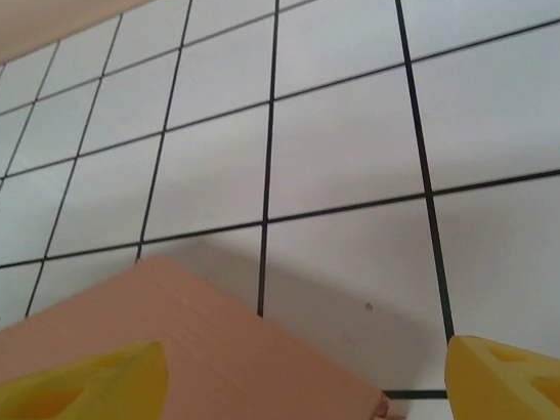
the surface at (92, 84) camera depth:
43 cm
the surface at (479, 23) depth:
25 cm
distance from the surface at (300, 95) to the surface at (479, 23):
13 cm
